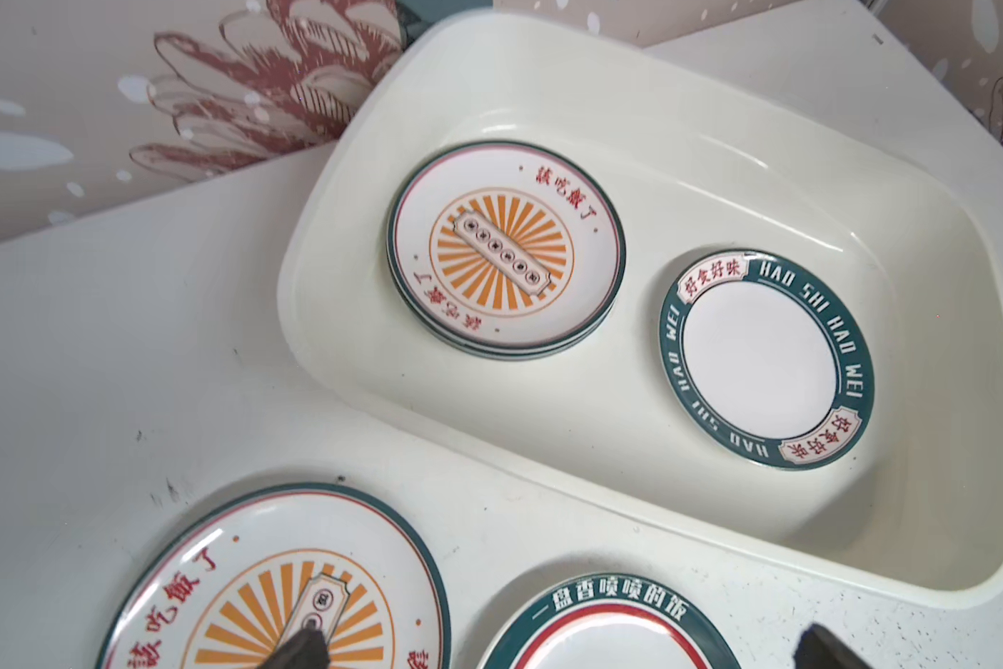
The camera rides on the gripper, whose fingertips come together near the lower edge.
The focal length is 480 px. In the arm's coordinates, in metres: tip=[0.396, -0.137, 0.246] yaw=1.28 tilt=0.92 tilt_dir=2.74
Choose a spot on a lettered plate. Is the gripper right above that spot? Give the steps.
Lettered plate: pixel (303, 557)
Where the gripper would land: (502, 630)
Gap right in the picture ~ -0.122 m
Gap up in the picture ~ 0.039 m
Picture right, in the arm's axes = (cos(yaw), sin(yaw)) = (cos(1.28), sin(1.28)) = (0.287, 0.958)
Picture up, in the arm's axes = (-sin(yaw), cos(yaw)) = (-0.958, 0.287)
Move = gap right * picture right + gap up * picture up = -0.122 * (0.287, 0.958) + 0.039 * (-0.958, 0.287) = (-0.072, -0.106) m
Target = tip + move = (0.396, -0.137) + (-0.072, -0.106) = (0.324, -0.243) m
Length of the move = sqrt((-0.072)**2 + (-0.106)**2) = 0.128 m
Lined up (within 0.02 m)? 0.128 >= 0.02, so no
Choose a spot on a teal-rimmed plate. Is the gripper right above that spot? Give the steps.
Teal-rimmed plate: pixel (759, 337)
Where the gripper would land: (502, 630)
Gap right in the picture ~ 0.204 m
Gap up in the picture ~ 0.203 m
Picture right, in the arm's axes = (cos(yaw), sin(yaw)) = (cos(1.28), sin(1.28)) = (0.287, 0.958)
Picture up, in the arm's axes = (-sin(yaw), cos(yaw)) = (-0.958, 0.287)
Move = gap right * picture right + gap up * picture up = 0.204 * (0.287, 0.958) + 0.203 * (-0.958, 0.287) = (-0.136, 0.254) m
Target = tip + move = (0.396, -0.137) + (-0.136, 0.254) = (0.260, 0.117) m
Length of the move = sqrt((-0.136)**2 + 0.254**2) = 0.288 m
Lined up (within 0.02 m)? 0.288 >= 0.02, so no
